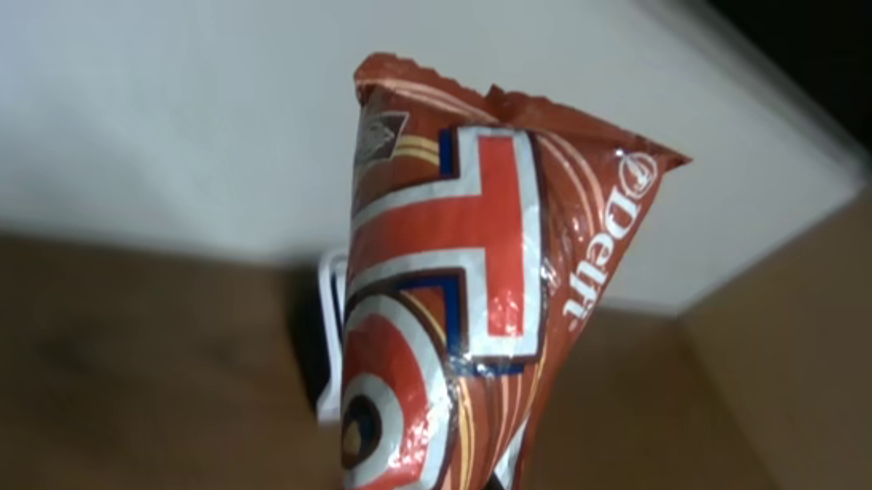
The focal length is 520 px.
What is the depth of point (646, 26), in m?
0.406
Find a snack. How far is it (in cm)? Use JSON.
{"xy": [505, 184], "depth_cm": 7.1}
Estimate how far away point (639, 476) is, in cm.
66.7
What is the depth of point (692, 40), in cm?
43.4
